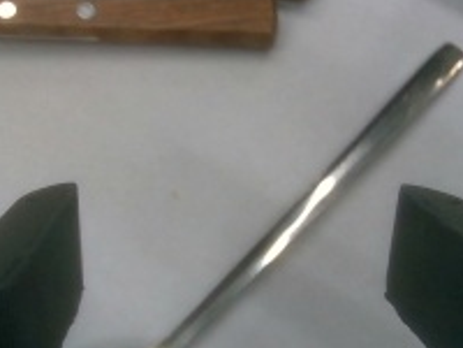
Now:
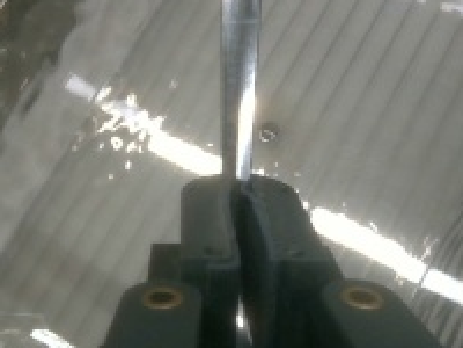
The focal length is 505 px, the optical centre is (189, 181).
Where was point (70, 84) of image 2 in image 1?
out of view
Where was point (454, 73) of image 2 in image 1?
out of view
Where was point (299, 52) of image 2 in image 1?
out of view
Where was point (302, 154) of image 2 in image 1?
out of view
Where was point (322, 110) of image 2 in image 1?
out of view
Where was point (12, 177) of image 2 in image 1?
out of view
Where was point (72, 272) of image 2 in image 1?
out of view
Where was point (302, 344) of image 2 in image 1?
on the gripper
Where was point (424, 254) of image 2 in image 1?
out of view
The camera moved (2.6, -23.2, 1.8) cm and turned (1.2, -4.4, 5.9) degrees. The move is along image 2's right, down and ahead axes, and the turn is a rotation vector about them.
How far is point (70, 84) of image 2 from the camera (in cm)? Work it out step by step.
Match in image 1: out of view, so can't triangulate
Depth by eye ~ 20.5 cm
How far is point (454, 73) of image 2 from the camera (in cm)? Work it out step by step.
Match in image 1: out of view, so can't triangulate
Depth by eye ~ 19.4 cm
